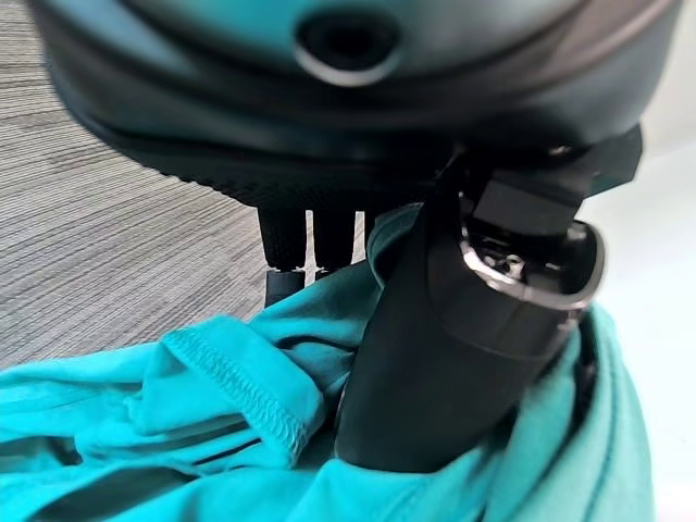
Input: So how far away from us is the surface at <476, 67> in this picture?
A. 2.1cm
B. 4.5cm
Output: B.
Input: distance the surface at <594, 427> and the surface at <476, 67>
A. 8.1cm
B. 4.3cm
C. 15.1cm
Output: A.
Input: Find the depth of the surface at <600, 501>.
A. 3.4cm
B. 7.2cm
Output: B.
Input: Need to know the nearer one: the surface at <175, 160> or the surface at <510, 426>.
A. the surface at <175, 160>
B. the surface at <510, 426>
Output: A.
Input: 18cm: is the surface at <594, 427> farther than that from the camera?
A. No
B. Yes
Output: A.
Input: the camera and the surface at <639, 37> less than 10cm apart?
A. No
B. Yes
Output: B.
